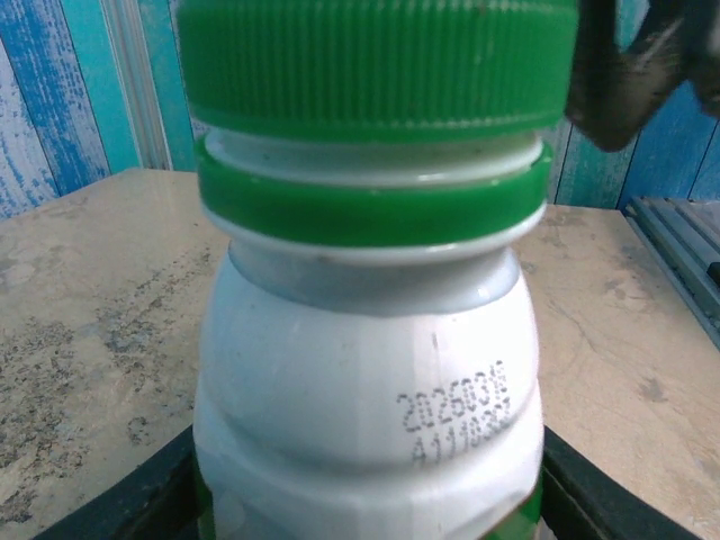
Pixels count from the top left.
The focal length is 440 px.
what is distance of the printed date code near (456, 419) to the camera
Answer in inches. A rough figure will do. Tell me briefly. In camera coordinates, the printed date code near (456, 419) has a depth of 2 in.
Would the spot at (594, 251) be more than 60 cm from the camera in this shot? no
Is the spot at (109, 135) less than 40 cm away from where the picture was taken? no
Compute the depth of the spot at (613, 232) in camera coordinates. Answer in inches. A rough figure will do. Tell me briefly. The estimated depth of the spot at (613, 232) from the camera is 19 in.
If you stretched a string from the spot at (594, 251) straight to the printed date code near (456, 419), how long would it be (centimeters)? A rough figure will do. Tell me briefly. Going straight from the spot at (594, 251) to the printed date code near (456, 419) covers 45 cm.
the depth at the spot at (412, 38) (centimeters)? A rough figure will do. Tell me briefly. The spot at (412, 38) lies at roughly 4 cm from the camera.
